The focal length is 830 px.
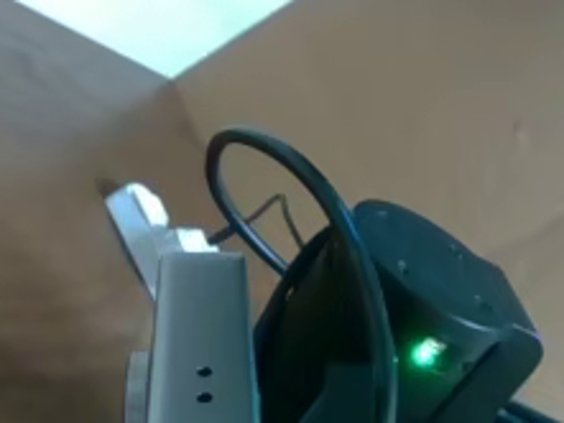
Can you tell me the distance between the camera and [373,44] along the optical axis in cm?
110.4

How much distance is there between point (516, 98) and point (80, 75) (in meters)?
0.532

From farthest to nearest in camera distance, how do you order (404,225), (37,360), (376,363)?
(37,360) > (404,225) > (376,363)

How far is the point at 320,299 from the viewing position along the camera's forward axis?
0.751 feet

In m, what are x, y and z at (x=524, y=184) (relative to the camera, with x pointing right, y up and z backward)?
(0.290, 0.030, -1.034)

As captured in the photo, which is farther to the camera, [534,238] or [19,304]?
[534,238]

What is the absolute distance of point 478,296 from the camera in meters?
0.232

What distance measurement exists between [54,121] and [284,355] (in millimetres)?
532

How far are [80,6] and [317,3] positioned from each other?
0.380 metres

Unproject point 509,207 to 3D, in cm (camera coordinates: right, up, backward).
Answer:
(27.3, 0.3, -103.6)

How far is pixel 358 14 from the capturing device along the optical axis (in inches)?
43.96

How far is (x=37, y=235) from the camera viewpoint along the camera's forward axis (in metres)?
0.570

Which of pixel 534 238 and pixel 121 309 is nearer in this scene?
pixel 121 309

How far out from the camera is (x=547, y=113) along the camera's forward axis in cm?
103.6

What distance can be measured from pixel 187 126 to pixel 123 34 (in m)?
0.201

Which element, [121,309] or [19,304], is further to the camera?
[121,309]

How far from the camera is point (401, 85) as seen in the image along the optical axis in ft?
3.570

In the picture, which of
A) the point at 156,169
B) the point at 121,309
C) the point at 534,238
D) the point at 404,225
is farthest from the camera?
the point at 534,238

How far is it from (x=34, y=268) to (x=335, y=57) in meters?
0.664

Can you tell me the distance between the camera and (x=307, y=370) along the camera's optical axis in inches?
8.87

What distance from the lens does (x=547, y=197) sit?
3.367 feet

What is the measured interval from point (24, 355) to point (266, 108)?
2.316 feet

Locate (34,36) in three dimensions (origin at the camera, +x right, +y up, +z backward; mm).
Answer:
(-233, 163, -772)
